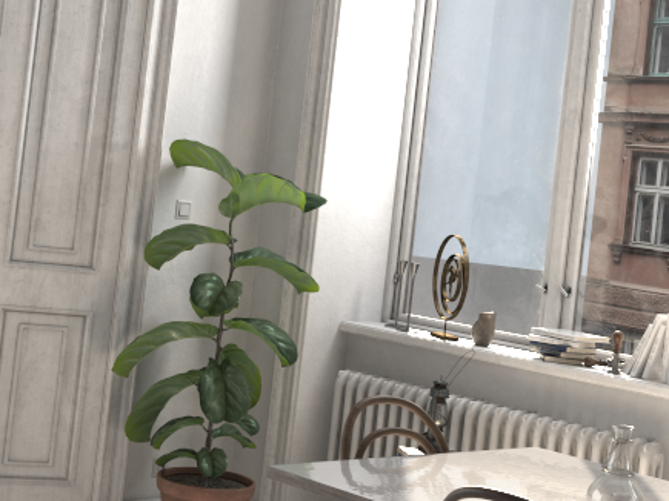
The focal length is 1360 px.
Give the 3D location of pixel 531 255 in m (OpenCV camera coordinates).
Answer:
(0.80, 0.02, 5.58)

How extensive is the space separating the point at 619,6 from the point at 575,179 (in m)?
0.69

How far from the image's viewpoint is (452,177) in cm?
589

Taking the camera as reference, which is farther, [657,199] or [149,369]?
[149,369]

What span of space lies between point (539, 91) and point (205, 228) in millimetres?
1474

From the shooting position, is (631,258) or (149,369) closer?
(631,258)

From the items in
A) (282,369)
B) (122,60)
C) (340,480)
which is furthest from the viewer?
(282,369)

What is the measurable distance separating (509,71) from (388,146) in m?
0.65

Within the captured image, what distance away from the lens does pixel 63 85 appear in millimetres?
5376

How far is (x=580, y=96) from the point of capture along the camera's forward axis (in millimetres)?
5400

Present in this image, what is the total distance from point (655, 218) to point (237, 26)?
192cm

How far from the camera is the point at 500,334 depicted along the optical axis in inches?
222

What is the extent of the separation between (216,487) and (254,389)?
1.48 feet

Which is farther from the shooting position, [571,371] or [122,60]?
[122,60]

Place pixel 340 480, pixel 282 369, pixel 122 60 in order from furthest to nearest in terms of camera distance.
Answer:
pixel 282 369 → pixel 122 60 → pixel 340 480

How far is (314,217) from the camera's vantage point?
5.74 meters

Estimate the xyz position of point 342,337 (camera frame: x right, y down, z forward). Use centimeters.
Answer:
(3, 37, 591)

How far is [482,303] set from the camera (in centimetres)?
574

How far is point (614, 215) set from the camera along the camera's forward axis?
5.31 m

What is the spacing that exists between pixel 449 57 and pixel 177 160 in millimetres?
1297

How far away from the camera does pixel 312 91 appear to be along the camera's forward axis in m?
5.76

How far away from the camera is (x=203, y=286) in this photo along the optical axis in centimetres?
517

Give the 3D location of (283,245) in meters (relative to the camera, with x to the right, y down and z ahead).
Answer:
(-0.22, -0.03, 5.87)
